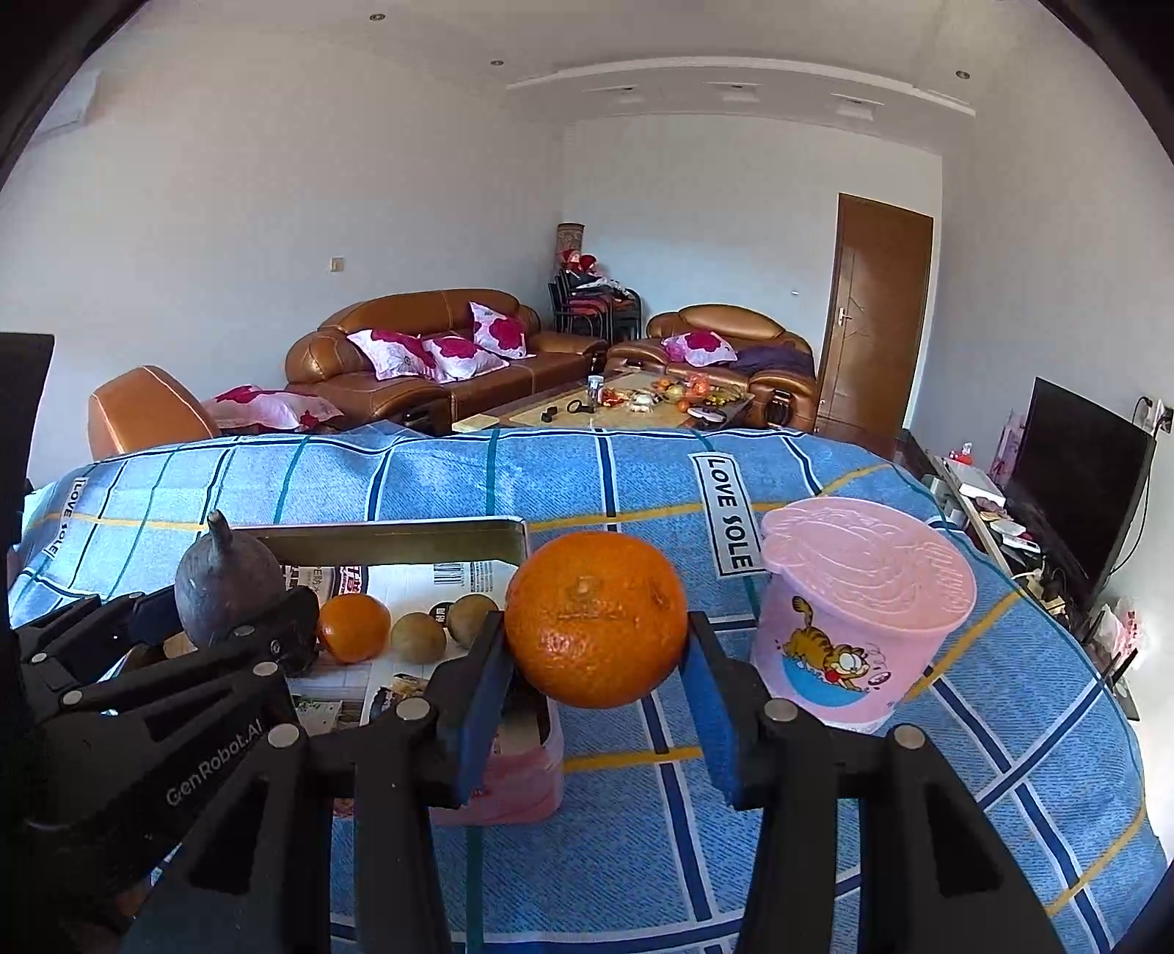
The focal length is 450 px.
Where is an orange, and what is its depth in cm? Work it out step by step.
Position in the image: (596, 604)
Opposite edges: (505, 619), (686, 619)
Apparent size = 686 − 505 = 181 px
Actual size ≈ 4.3 cm
Depth = focal length × actual size ÷ apparent size = 450 × 4.3 ÷ 181 = 10.7 cm
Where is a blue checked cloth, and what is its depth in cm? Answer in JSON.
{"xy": [642, 862], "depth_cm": 12.4}
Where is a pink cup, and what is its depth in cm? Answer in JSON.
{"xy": [866, 594], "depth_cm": 14.3}
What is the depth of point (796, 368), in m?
2.931
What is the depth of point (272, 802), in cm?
4.6
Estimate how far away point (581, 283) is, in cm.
358.0
